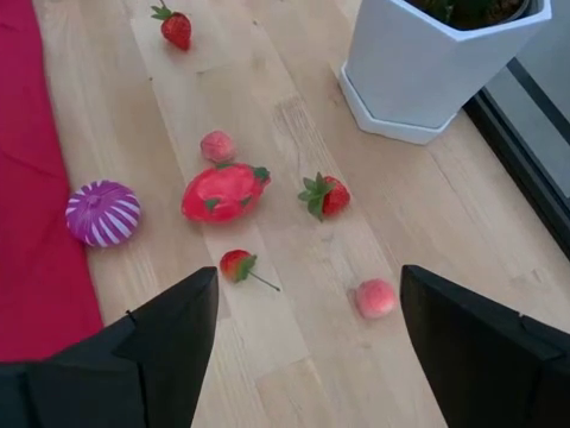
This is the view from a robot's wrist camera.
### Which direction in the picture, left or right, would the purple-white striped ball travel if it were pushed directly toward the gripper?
right

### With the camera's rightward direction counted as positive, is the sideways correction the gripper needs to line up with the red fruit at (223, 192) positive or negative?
negative

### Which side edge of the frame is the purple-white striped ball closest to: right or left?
left

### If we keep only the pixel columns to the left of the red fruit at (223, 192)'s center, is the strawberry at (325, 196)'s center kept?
no

